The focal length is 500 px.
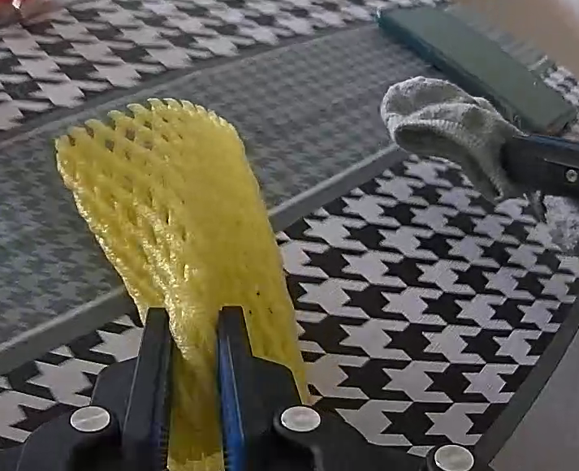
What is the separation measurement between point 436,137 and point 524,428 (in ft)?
0.40

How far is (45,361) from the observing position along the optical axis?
0.486ft

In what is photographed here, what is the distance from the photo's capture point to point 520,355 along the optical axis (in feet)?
0.62

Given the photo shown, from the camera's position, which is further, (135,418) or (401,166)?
(401,166)

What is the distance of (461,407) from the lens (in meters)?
0.17

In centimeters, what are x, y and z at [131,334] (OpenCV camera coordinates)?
(-5.3, 3.5, 16.3)

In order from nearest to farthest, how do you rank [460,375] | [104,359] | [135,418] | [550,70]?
[135,418], [104,359], [460,375], [550,70]

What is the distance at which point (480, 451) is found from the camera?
0.523 feet

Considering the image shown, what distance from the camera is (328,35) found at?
13.31 inches

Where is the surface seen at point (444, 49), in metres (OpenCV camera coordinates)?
(0.116, -0.129, 0.331)

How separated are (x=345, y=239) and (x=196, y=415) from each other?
11.8 centimetres

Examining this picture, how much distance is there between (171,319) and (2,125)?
0.17m

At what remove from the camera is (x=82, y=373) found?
0.15 m

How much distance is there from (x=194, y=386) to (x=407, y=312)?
0.350 ft

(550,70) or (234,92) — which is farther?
(550,70)

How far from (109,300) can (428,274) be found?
12.9cm

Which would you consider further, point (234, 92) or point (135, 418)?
point (234, 92)

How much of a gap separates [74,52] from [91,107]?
0.06 metres

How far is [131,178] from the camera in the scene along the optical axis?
0.444ft

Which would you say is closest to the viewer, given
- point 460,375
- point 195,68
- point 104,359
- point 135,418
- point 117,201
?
point 135,418

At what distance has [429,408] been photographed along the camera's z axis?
0.17m

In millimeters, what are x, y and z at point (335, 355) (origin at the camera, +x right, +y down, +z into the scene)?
(17, 43, 175)

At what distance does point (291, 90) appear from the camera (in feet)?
0.91
